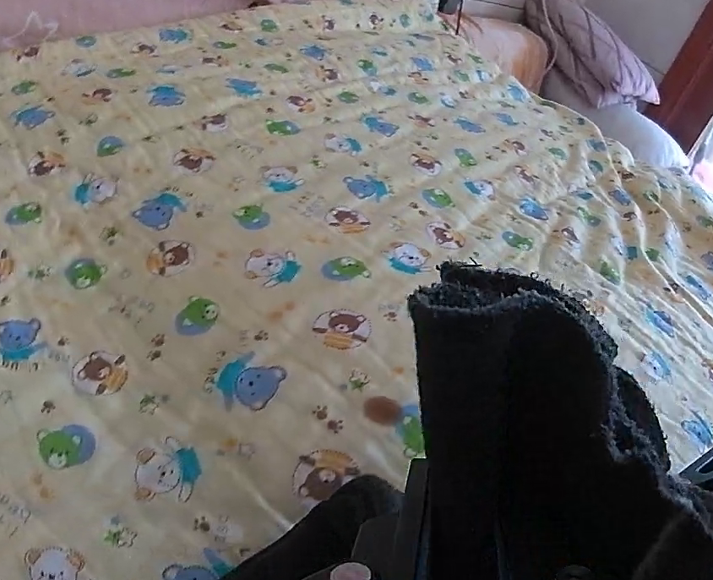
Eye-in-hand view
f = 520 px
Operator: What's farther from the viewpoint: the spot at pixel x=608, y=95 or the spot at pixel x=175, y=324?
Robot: It would be the spot at pixel x=608, y=95.
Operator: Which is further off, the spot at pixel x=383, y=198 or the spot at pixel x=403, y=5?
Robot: I'd go with the spot at pixel x=403, y=5.
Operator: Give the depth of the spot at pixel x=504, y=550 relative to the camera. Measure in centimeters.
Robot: It's roughly 7.7 centimeters from the lens.
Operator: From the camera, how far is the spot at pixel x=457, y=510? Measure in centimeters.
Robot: 8.4 centimeters or so.
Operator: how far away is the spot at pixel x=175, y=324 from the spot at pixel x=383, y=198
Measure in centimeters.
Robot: That's roughly 19.1 centimeters.
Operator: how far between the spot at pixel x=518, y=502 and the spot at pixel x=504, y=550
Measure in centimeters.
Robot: ~0.9 centimeters
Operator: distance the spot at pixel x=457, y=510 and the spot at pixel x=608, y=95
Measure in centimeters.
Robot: 168.8 centimeters or so.
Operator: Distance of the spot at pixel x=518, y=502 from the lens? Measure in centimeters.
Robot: Roughly 8.2 centimeters from the viewpoint.
